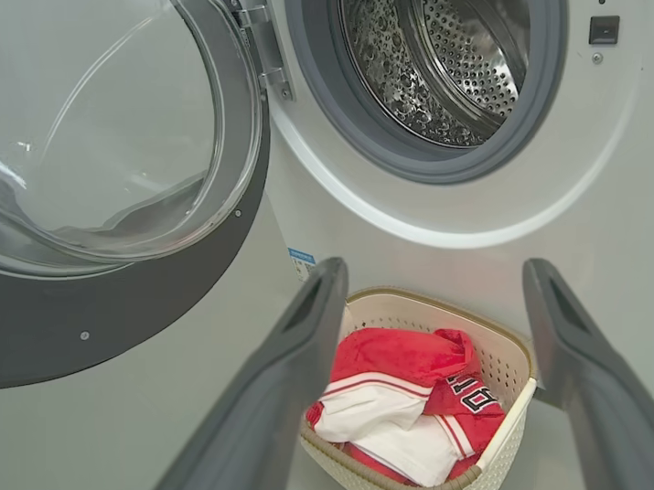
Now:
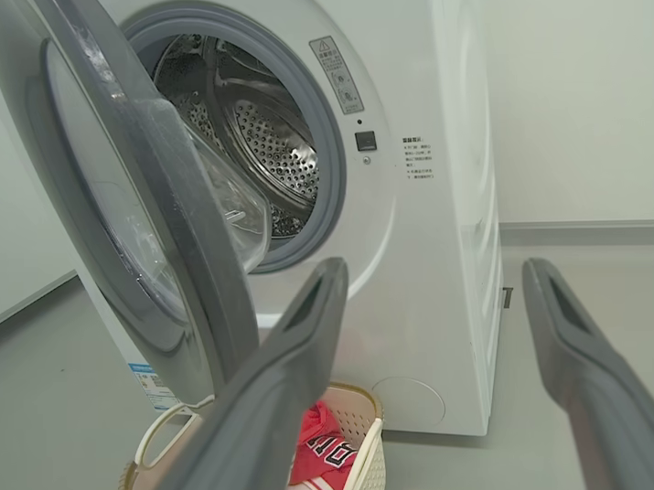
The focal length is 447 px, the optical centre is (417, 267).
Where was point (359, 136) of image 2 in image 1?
[596, 22]
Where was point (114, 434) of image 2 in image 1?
[263, 314]
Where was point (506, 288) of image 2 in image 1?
out of view
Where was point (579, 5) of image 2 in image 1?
out of view
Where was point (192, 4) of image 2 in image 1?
out of view
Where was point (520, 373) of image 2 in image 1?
out of view
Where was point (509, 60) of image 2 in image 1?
out of view
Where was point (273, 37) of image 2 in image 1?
out of view
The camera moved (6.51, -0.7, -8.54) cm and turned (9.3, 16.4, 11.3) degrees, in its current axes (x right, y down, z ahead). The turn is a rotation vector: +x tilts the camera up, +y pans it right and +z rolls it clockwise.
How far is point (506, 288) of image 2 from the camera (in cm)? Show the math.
In image 1: out of view, so can't triangulate
Depth by eye ≈ 105.6 cm
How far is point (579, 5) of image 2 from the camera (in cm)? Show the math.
In image 1: out of view, so can't triangulate
Depth by eye ≈ 90.6 cm
